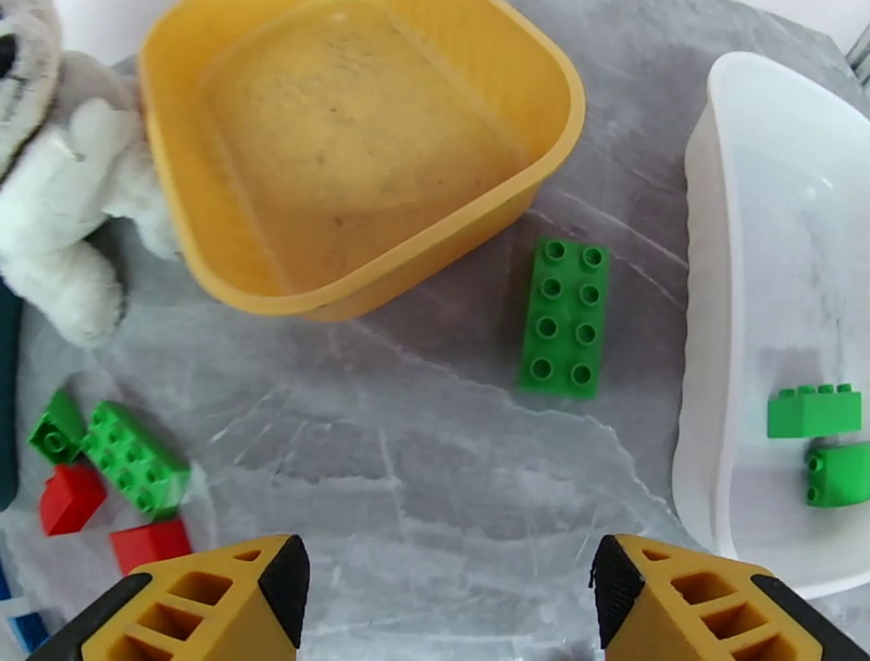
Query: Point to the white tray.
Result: <707, 326>
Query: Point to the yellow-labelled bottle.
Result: Can't see any yellow-labelled bottle.
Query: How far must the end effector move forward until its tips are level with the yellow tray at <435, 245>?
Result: 3.1 in.
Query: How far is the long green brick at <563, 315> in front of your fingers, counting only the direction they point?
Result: 4.0 in.
